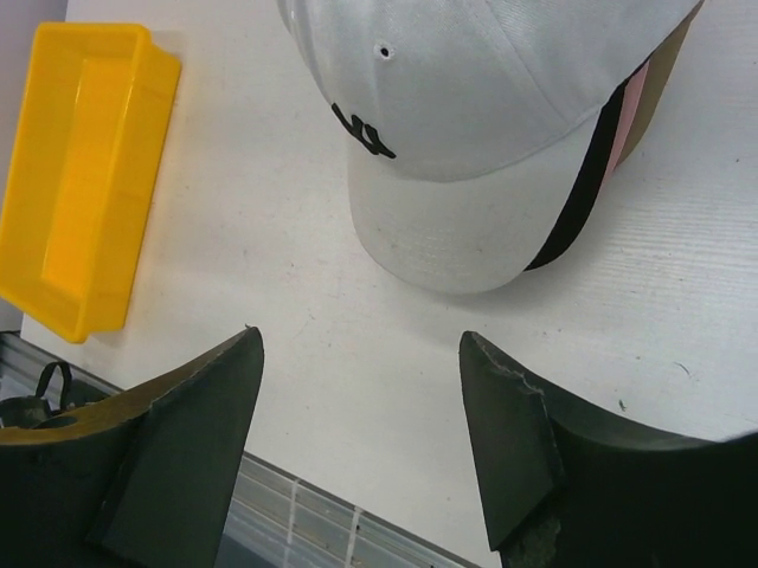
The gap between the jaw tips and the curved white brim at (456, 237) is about 13.4 centimeters.
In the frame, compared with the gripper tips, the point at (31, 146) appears higher.
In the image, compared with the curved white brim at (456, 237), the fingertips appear lower.
